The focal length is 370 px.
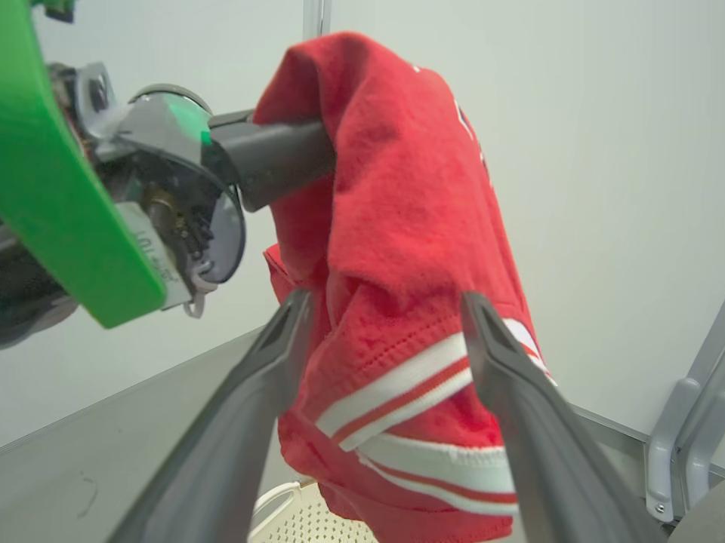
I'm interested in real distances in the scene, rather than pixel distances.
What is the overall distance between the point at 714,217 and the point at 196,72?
95.0 cm

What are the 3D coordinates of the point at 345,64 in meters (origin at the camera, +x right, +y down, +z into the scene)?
(-0.006, -0.078, 0.138)

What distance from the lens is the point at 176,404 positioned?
0.758 meters

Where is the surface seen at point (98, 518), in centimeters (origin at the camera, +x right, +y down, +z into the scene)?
(-39.0, 36.6, 53.7)

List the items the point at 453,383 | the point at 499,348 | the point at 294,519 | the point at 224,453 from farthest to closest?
the point at 294,519
the point at 453,383
the point at 499,348
the point at 224,453

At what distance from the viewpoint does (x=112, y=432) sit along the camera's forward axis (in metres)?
0.680

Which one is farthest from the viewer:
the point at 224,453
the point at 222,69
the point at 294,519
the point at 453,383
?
the point at 222,69

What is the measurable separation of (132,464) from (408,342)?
725mm

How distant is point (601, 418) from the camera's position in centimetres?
78.4

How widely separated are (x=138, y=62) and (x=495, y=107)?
2.153ft

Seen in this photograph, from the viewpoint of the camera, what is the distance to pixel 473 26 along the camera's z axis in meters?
0.729

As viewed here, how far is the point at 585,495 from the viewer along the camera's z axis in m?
0.054

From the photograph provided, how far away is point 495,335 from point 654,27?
0.787m

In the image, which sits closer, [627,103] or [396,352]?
[396,352]

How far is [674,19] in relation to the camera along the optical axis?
1.830 feet

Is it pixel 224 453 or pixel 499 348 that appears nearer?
pixel 224 453

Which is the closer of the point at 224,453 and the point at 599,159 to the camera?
the point at 224,453

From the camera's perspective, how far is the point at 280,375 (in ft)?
0.272

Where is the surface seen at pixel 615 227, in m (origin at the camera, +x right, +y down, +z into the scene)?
(0.483, -0.084, 0.684)

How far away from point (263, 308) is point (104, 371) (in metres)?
0.380

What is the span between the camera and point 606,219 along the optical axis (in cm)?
69.0

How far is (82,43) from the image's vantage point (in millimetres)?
530

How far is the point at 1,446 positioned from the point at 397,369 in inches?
32.00
